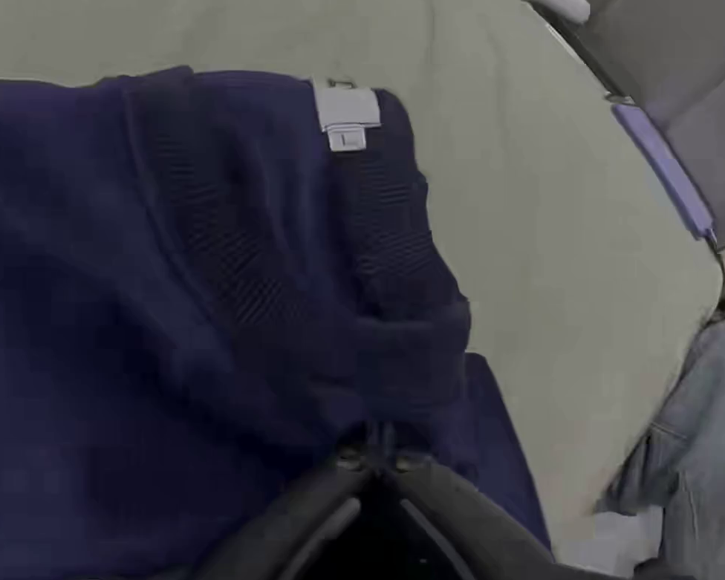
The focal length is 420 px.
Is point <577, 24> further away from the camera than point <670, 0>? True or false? True.
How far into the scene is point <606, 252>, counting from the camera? Roughly 21.7 cm.
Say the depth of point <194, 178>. Roughly 9.2 cm.
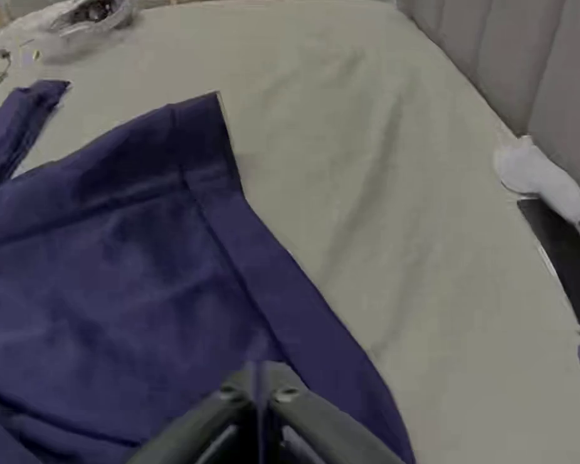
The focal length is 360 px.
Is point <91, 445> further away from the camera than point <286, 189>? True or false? False.
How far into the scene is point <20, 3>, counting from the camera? Roughly 143.5 cm.
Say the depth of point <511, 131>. Roughly 43.0 cm.
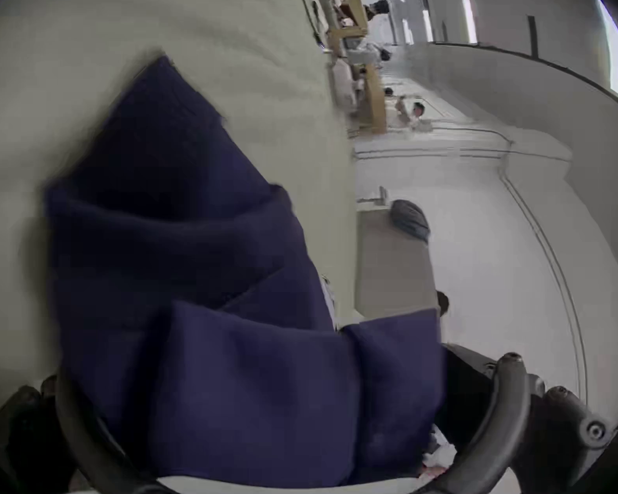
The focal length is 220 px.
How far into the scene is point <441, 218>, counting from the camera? Roughly 293.9 cm.
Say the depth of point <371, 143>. Roughly 354.2 cm.
